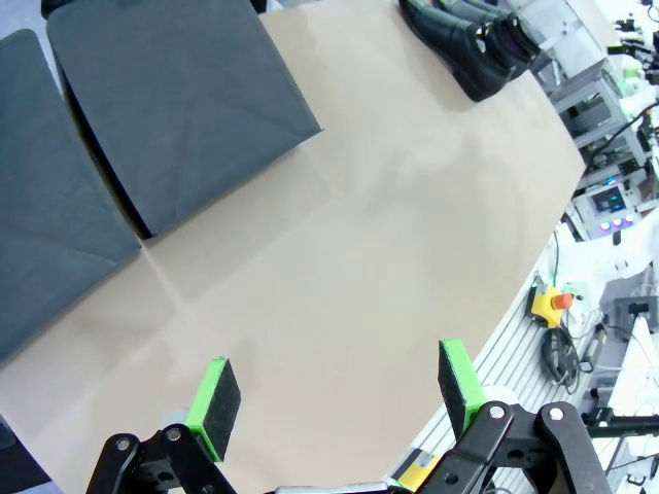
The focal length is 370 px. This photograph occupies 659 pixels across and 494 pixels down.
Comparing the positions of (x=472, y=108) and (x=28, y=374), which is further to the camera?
(x=472, y=108)

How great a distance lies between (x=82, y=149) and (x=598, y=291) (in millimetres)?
1048

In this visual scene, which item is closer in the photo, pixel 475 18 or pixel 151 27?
pixel 151 27

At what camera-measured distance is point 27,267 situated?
0.233 metres

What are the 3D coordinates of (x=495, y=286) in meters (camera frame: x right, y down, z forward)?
(0.262, 0.053, 0.555)

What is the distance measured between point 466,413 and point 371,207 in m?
0.397

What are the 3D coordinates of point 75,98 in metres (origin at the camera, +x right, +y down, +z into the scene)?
(-0.225, -0.136, 0.254)

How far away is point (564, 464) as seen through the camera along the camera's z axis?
2.67 inches

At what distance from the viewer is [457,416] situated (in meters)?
0.106

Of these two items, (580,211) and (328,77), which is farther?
(580,211)

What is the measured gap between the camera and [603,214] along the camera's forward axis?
232.7cm

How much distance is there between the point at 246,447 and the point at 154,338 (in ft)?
0.483

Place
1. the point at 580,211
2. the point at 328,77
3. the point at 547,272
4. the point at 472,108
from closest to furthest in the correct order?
the point at 328,77, the point at 472,108, the point at 547,272, the point at 580,211

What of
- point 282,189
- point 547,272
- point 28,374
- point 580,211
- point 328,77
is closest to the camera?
point 28,374

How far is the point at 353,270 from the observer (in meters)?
0.449

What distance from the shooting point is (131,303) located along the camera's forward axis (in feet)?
1.088

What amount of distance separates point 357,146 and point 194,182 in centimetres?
24.7

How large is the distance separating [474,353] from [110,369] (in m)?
0.470

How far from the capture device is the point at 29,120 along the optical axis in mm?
227

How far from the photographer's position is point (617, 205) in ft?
7.160

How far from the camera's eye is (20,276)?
229mm

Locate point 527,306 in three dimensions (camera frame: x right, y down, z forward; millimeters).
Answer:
(460, 124, 786)

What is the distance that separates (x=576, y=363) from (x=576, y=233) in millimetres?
1977
